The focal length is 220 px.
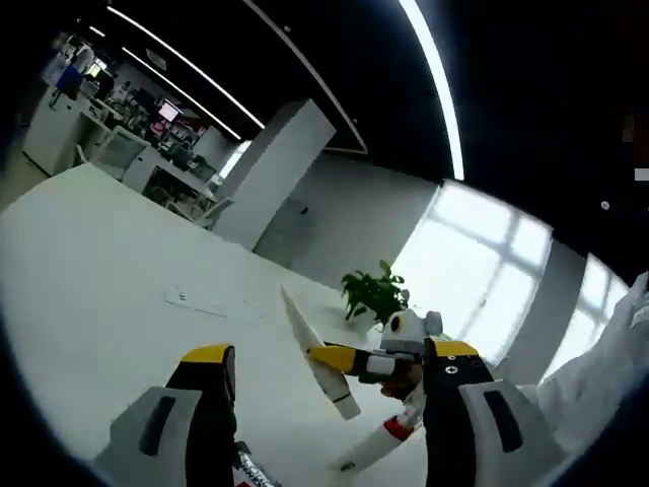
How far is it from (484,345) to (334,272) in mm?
2199

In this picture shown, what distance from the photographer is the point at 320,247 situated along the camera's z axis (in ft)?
10.835

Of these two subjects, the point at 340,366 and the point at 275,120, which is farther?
the point at 275,120

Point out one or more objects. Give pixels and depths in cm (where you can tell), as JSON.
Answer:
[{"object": "table", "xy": [101, 284]}, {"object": "tube", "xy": [333, 384], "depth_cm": 20.0}, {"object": "potted plant", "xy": [375, 294], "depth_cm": 98.0}]

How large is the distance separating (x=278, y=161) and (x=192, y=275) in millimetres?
2709

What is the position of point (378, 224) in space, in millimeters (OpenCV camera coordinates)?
(692, -253, 2948)

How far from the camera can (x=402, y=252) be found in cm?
261.6

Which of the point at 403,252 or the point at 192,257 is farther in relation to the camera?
the point at 403,252

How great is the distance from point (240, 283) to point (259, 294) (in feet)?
0.231

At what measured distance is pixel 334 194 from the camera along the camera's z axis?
361.0 centimetres

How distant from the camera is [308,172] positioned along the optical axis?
166.12 inches

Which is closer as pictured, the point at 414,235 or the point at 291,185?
the point at 414,235

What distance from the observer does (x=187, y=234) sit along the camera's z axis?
0.670 metres

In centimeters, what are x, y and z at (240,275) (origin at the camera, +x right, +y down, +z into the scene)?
(-31.3, 11.5, 70.9)

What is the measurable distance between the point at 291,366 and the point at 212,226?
2680mm

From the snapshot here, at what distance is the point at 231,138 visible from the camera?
5120mm

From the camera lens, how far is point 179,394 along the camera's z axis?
0.050m

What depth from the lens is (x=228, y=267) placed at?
697 millimetres
